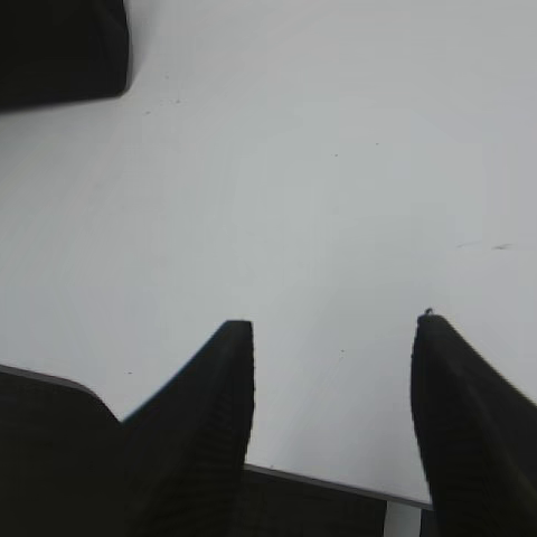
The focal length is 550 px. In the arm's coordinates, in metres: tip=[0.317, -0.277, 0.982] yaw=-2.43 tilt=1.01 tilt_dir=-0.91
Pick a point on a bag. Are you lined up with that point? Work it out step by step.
Bag: at (47, 50)
Going straight down, the gripper lands at: (299, 508)
Gap right in the image ≈ -0.190 m
Gap up in the image ≈ 0.296 m
Image right, in the arm's axes = (cos(yaw), sin(yaw)) = (cos(-2.43), sin(-2.43)) = (-0.757, -0.653)
Image up, in the arm's axes = (-sin(yaw), cos(yaw)) = (0.653, -0.757)
Move = gap right * image right + gap up * image up = -0.190 * (-0.757, -0.653) + 0.296 * (0.653, -0.757) = (0.337, -0.100) m
New position = tip + move = (0.317, -0.277) + (0.337, -0.100) = (0.654, -0.377) m
Length of the move = sqrt(0.337^2 + (-0.100)^2) = 0.352 m
Lined up (within 0.02 m)? 0.352 >= 0.02, so no
